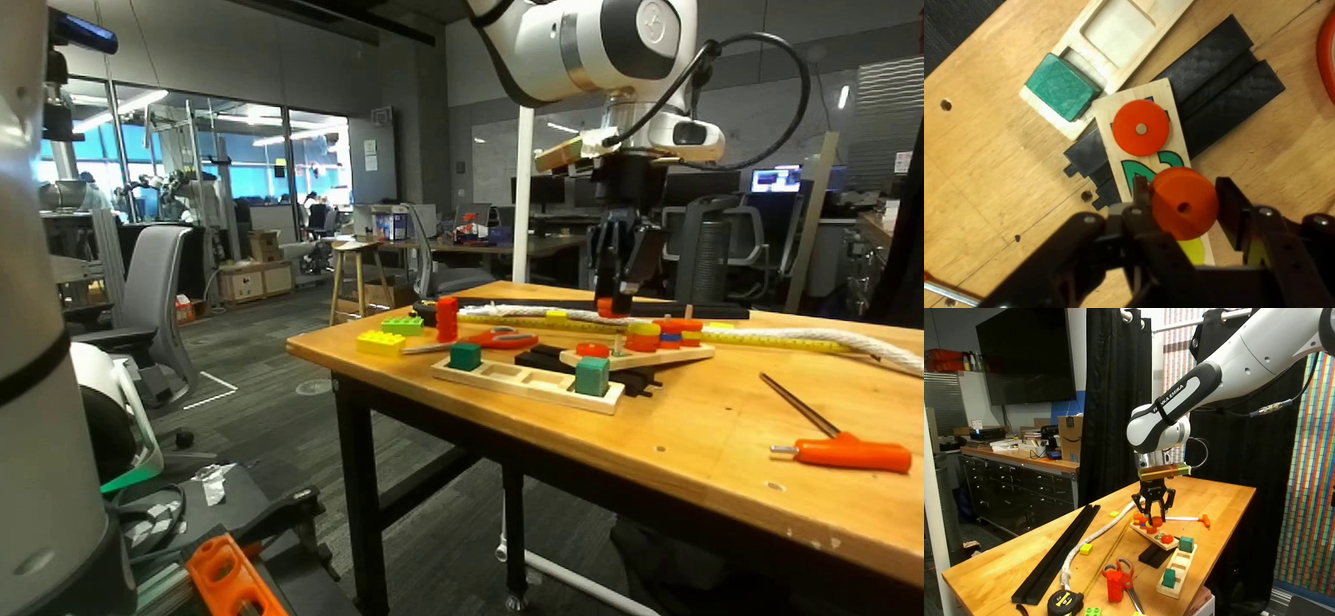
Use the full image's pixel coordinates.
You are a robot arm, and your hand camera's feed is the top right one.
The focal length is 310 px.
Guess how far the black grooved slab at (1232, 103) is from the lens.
0.223m
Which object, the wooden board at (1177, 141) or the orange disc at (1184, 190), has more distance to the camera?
The wooden board
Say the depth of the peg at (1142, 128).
0.203m
